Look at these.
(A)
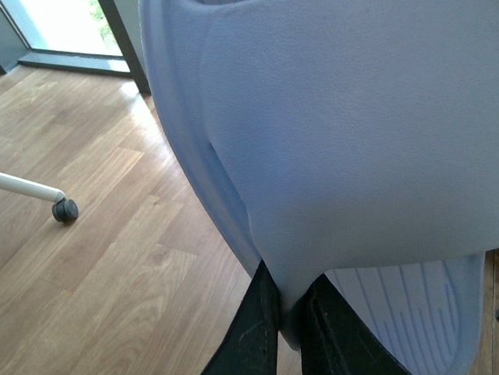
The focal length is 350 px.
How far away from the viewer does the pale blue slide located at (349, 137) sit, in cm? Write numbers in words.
seven centimetres
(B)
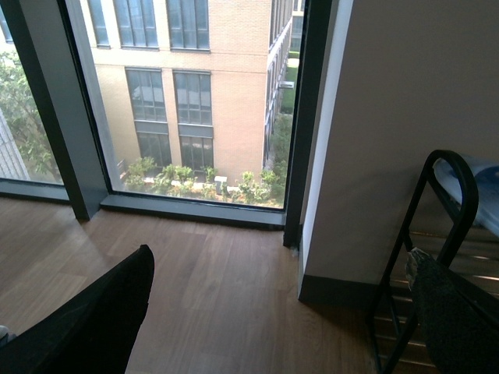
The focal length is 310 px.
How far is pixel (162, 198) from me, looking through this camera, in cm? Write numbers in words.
one hundred twenty-two centimetres
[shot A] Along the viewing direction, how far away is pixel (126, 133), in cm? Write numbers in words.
one hundred fourteen centimetres
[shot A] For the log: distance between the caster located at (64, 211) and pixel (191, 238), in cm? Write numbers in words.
thirty-five centimetres
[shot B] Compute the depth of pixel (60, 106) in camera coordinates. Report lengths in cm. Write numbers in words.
ninety-two centimetres
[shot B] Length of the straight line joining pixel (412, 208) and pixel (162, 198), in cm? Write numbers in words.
ninety centimetres
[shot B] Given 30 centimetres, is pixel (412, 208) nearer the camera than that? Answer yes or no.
no
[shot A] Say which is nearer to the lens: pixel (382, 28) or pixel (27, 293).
pixel (382, 28)
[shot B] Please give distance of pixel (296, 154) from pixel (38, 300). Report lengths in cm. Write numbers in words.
eighty-seven centimetres
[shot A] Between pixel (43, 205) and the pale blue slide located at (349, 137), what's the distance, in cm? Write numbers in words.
one hundred seven centimetres
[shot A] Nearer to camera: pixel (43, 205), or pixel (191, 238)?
pixel (191, 238)
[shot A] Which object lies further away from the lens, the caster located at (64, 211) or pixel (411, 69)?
the caster located at (64, 211)
